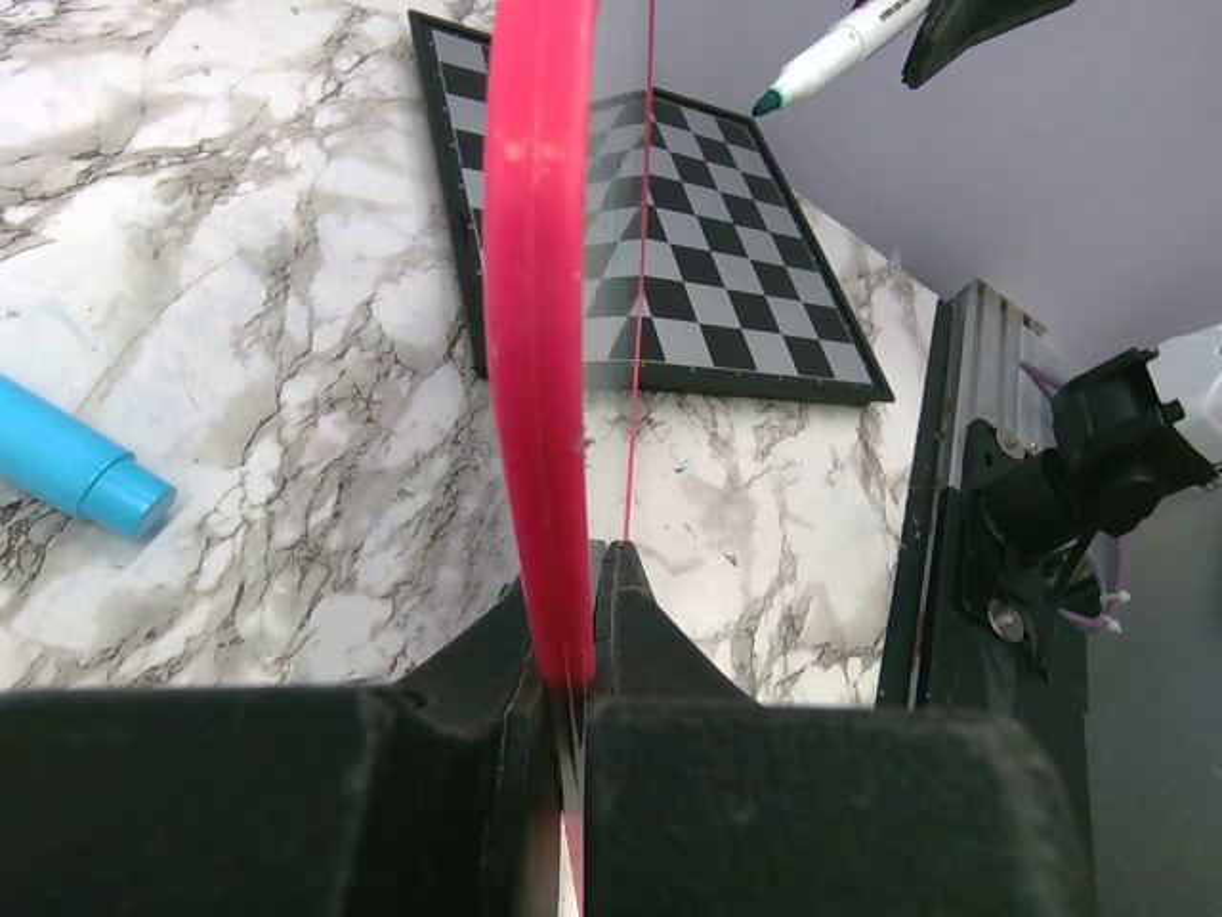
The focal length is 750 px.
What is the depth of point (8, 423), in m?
0.267
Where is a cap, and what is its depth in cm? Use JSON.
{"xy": [128, 501], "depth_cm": 27.6}
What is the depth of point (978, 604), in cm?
48.8
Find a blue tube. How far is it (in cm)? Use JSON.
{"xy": [52, 457], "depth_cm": 26.9}
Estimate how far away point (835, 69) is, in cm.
14.8
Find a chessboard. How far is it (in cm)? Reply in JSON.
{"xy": [736, 310], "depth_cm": 51.4}
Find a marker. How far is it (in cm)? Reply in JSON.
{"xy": [850, 42], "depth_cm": 15.0}
